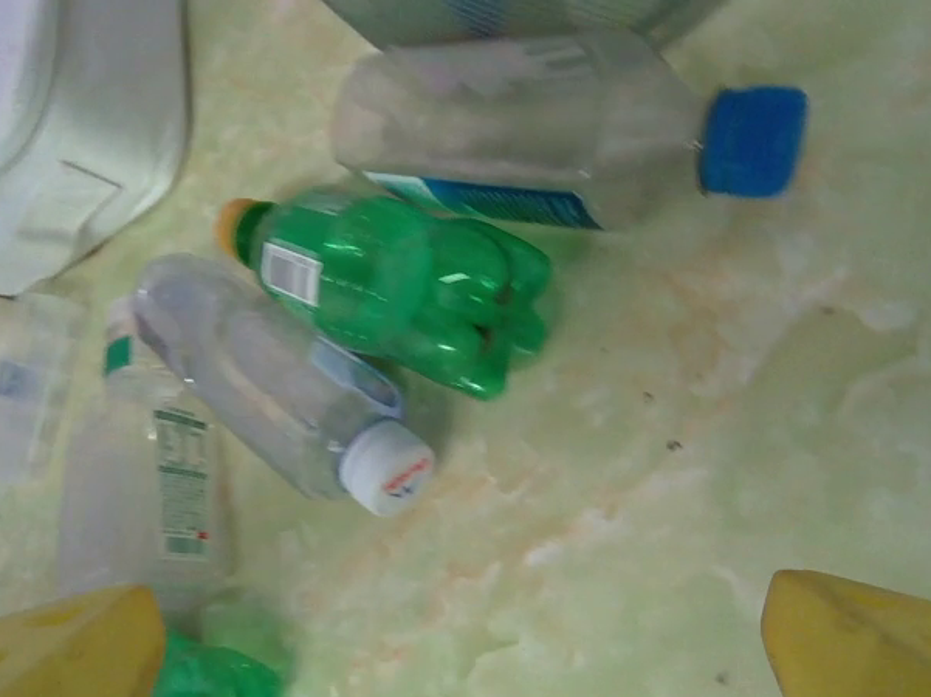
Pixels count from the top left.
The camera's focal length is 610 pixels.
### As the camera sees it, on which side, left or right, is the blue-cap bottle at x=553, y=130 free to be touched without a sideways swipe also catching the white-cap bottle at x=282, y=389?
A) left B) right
B)

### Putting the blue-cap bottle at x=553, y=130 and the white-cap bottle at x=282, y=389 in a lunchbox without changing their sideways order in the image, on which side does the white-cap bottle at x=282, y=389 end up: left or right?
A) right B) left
B)

